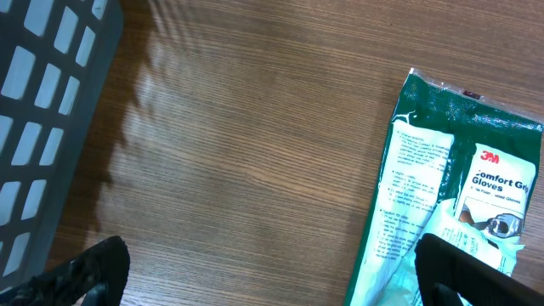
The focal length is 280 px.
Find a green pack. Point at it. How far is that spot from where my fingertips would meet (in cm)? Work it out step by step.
Where the fingertips would meet: pixel (267, 251), depth ≈ 9.5 cm
Green pack: pixel (461, 148), depth ≈ 23.0 cm
Forward = object depth - fingertip depth = 23.0 - 9.5 = 13.5 cm
Right of the fingertips ≈ 16.2 cm
Down from the fingertips ≈ -3.9 cm
Total distance = sqrt(forward^2 + right^2 + down^2) = sqrt(13.5^2 + 16.2^2 + (-3.9)^2) = 21.4 cm
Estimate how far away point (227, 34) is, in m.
0.247
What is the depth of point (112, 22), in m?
0.222
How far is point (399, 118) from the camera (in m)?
0.234
